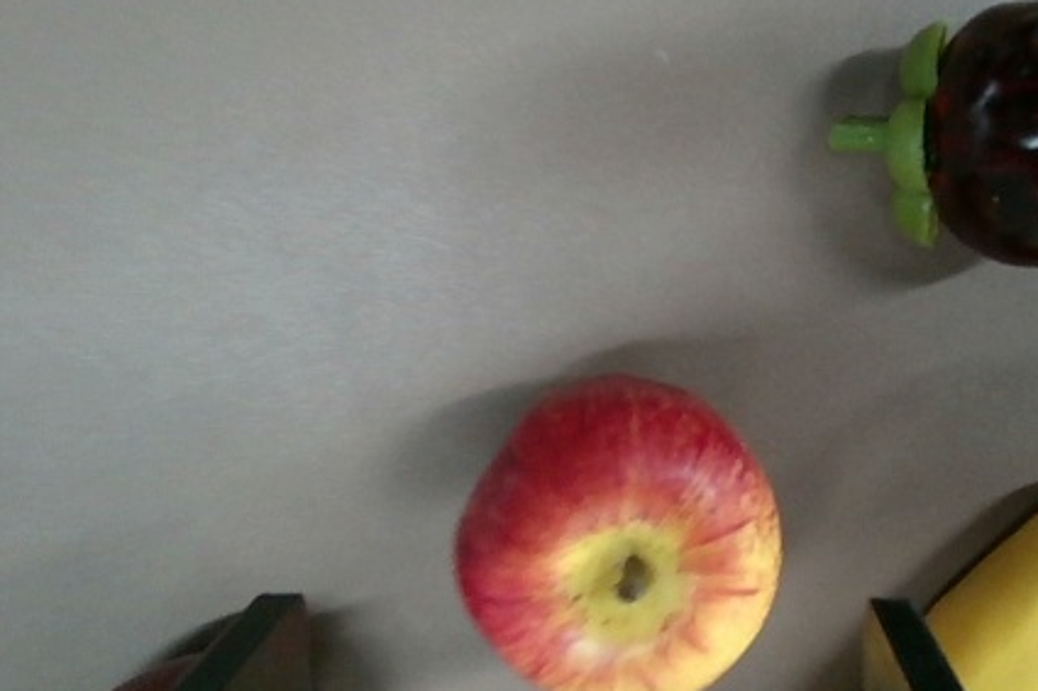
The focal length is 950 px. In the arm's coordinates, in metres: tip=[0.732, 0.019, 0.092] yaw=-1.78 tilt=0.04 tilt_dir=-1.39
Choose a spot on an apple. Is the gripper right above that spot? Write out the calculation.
Apple: pixel (619, 550)
Spot straight below the gripper: (589, 576)
Error right in the image ≈ 0.006 m
Error up in the image ≈ 0.005 m
Image right, in the arm's axes = (cos(yaw), sin(yaw)) = (cos(-1.78), sin(-1.78)) = (-0.208, -0.978)
Image up, in the arm's axes = (-sin(yaw), cos(yaw)) = (0.978, -0.208)
Move = error right × image right + error up × image up = 0.006 × (-0.208, -0.978) + 0.005 × (0.978, -0.208) = (0.004, -0.007) m
Target = tip + move = (0.732, 0.019) + (0.004, -0.007) = (0.736, 0.012) m
Length of the move = √(0.004² + (-0.007)²) = 0.008 m
Lined up (within 0.02 m)? 0.008 < 0.02, so yes
